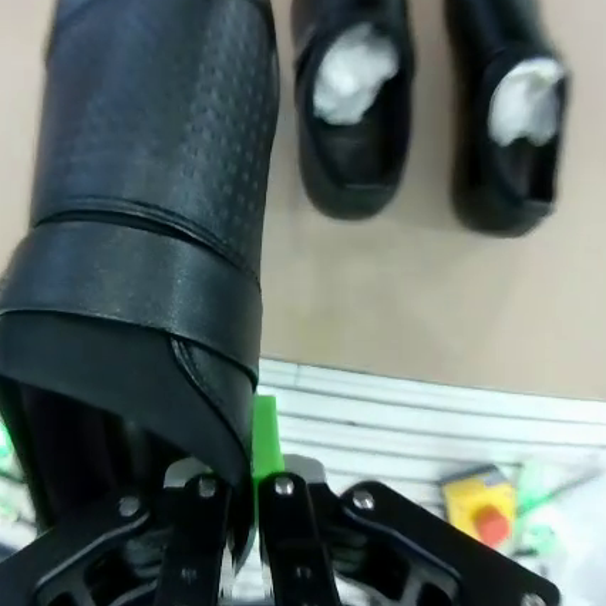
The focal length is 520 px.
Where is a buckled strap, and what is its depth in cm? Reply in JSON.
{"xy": [98, 270], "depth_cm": 10.4}
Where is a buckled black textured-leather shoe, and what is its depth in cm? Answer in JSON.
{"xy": [350, 14], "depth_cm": 30.0}
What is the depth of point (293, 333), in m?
0.408
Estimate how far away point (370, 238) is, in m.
0.396
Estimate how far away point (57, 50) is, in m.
0.131
